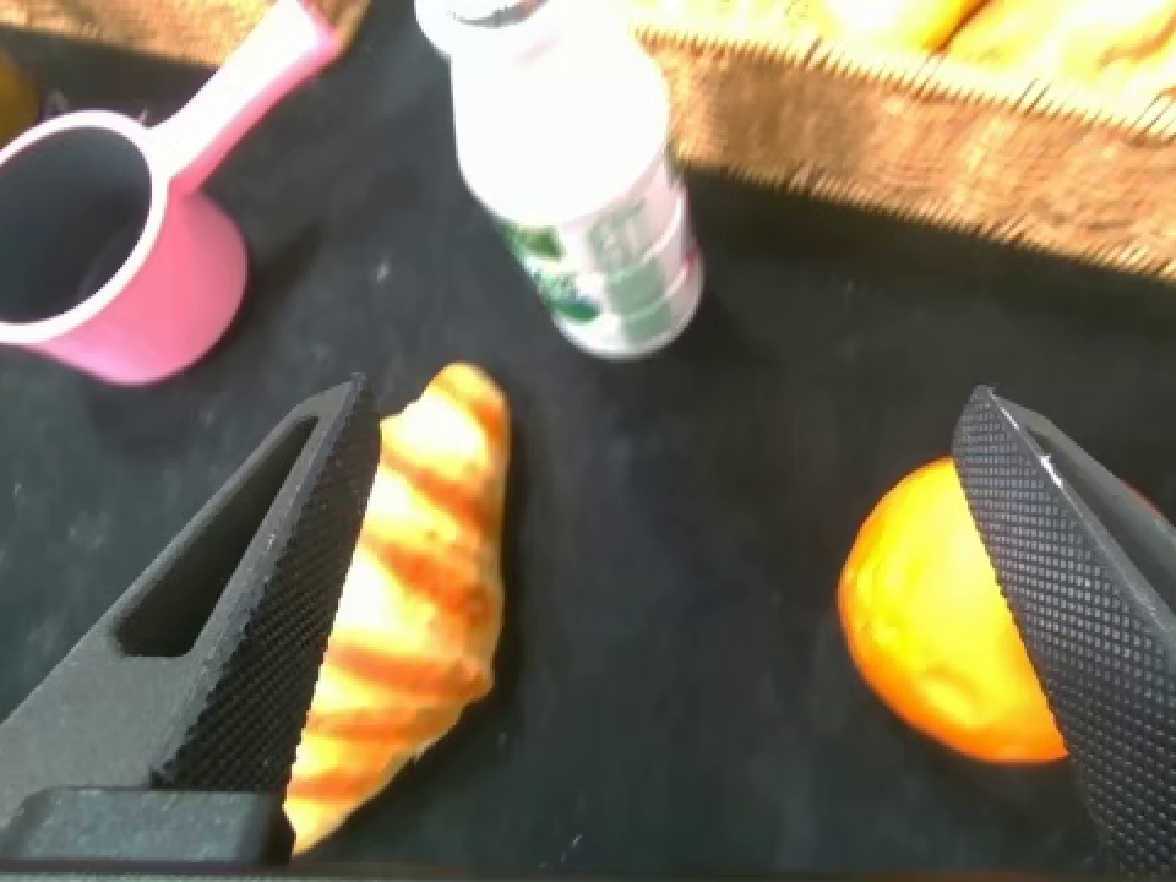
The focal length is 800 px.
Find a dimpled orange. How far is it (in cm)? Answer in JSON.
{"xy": [924, 613], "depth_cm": 17.2}
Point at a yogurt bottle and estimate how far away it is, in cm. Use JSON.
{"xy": [559, 86], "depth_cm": 16.0}
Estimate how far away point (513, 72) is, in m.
0.154
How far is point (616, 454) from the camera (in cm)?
26.2
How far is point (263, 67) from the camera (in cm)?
26.3
